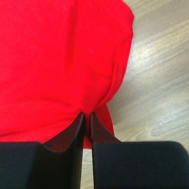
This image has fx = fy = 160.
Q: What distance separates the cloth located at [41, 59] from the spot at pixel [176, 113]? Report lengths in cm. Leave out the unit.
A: 21.3
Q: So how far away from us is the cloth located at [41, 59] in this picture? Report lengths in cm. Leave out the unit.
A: 23.6
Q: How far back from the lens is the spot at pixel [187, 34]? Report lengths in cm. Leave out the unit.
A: 20.5
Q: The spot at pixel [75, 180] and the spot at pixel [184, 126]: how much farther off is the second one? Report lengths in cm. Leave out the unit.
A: 13.1
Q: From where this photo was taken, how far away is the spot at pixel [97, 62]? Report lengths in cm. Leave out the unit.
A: 21.9
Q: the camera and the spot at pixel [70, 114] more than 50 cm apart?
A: No.
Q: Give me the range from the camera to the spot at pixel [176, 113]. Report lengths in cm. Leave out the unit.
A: 21.5
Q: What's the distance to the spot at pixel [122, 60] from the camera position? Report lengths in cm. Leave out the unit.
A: 21.4
